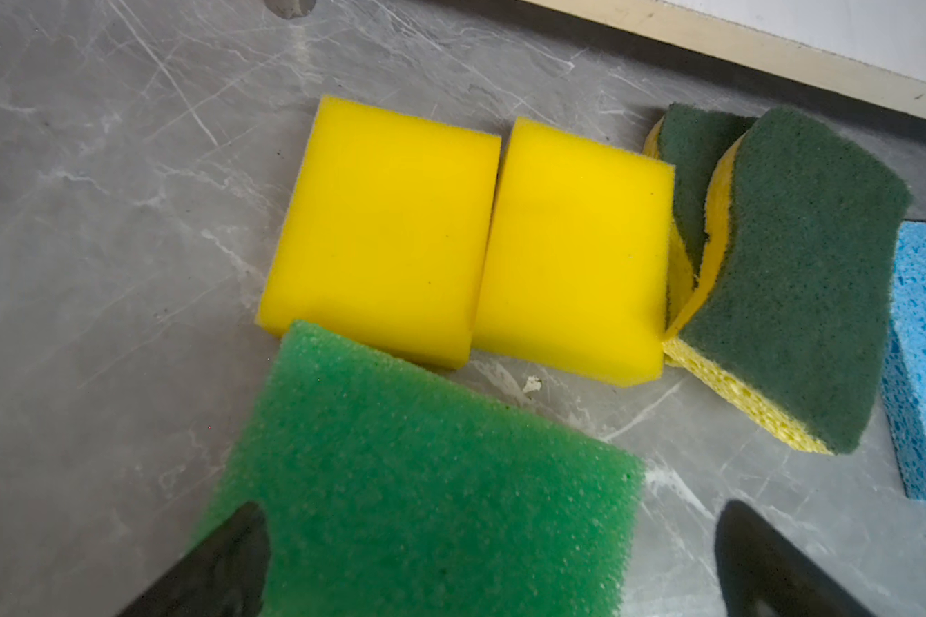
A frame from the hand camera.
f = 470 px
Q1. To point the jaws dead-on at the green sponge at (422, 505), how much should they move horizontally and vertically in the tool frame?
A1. 1.9 centimeters left / 2.5 centimeters down

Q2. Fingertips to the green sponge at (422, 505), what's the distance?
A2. About 4.0 centimeters

